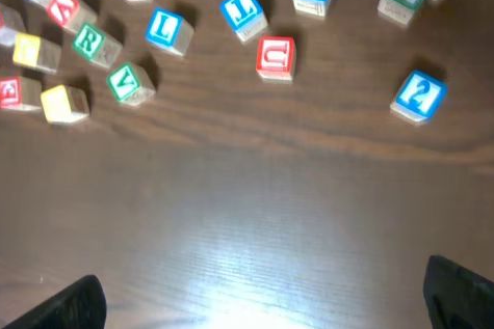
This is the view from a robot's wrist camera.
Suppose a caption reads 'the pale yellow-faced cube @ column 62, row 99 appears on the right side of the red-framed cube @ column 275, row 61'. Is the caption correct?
no
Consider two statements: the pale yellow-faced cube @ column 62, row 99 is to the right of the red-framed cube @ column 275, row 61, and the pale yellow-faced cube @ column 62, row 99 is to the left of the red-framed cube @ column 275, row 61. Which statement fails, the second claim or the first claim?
the first claim
